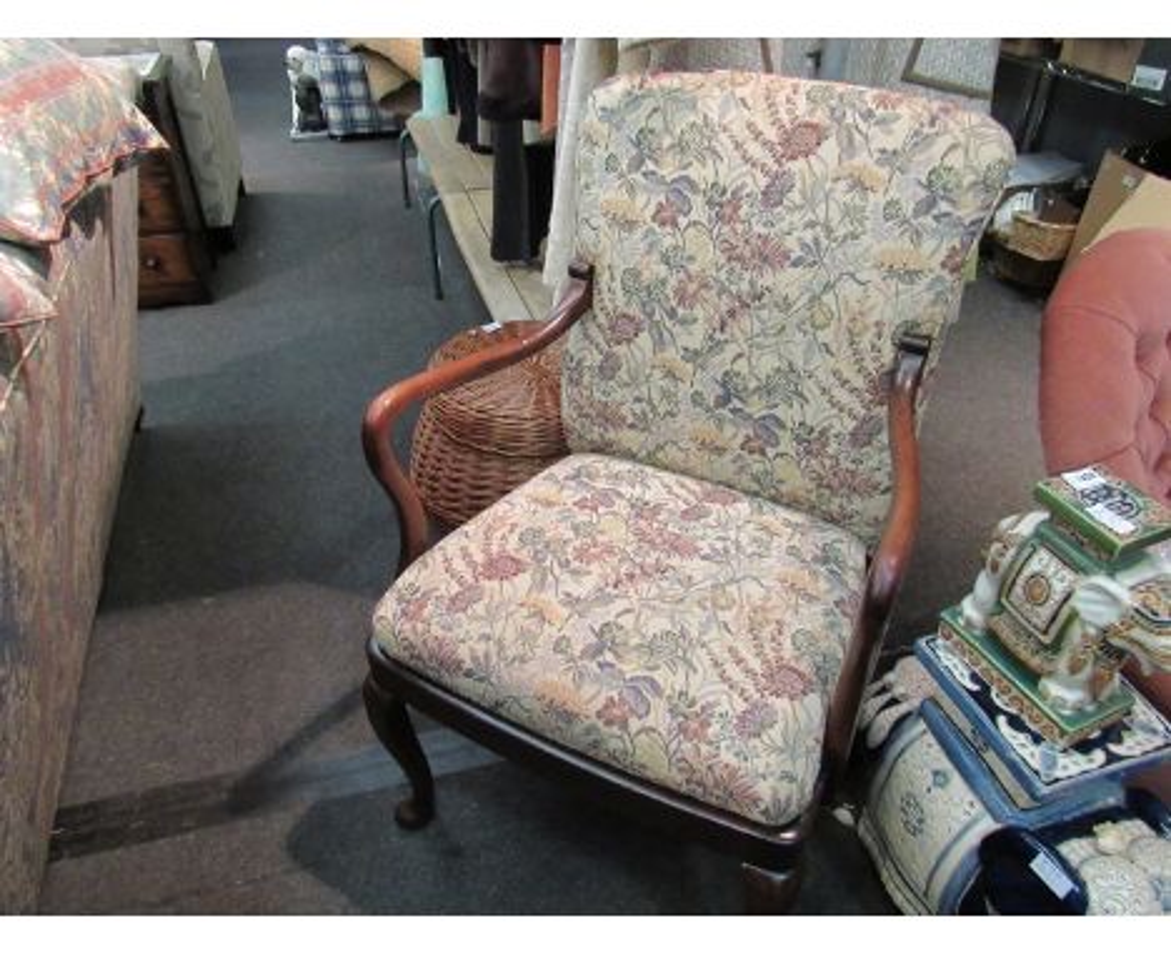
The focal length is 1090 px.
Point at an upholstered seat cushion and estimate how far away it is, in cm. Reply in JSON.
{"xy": [641, 626], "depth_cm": 124.5}
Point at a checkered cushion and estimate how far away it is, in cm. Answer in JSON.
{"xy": [349, 93], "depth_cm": 407.0}
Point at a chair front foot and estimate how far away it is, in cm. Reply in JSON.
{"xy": [404, 754], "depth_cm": 143.1}
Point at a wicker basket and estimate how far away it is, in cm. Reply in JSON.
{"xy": [486, 429], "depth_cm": 179.2}
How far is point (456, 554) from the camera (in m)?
1.33
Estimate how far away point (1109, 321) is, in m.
1.35
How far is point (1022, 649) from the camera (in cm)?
128.1
